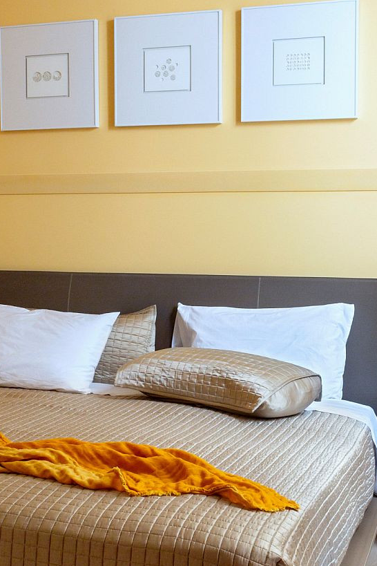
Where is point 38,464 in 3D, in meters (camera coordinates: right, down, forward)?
(-0.41, 0.49, 2.48)

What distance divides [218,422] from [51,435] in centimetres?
59

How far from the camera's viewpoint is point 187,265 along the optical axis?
431 centimetres

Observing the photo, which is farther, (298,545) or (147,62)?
(147,62)

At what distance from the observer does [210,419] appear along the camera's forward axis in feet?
10.5

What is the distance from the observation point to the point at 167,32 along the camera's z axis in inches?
167

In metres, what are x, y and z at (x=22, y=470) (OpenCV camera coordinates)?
(-0.46, 0.51, 2.50)

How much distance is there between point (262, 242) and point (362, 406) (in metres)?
0.88

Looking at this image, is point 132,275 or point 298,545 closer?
point 298,545

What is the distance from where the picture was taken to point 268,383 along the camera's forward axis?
10.6ft

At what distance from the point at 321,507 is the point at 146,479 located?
0.48m

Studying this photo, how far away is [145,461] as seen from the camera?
2547 mm

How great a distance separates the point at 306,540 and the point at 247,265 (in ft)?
6.82

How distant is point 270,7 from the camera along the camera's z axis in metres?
4.09

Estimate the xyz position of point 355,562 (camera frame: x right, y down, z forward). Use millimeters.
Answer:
(482, 811, 2726)

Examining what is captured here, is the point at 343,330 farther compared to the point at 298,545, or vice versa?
the point at 343,330

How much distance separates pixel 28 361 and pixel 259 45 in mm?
1756

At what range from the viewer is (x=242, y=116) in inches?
164

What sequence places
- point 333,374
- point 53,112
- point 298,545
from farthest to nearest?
1. point 53,112
2. point 333,374
3. point 298,545

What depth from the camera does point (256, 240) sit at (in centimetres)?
420

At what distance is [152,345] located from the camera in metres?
4.07

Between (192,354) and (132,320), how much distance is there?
2.18ft

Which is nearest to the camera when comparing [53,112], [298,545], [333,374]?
[298,545]
